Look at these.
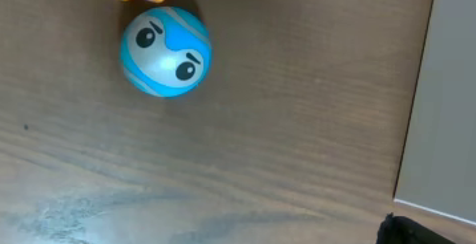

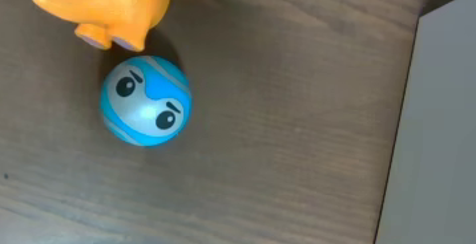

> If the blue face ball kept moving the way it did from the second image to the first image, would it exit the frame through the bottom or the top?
The top
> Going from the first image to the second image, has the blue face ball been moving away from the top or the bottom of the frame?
The top
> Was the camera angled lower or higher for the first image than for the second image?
Lower
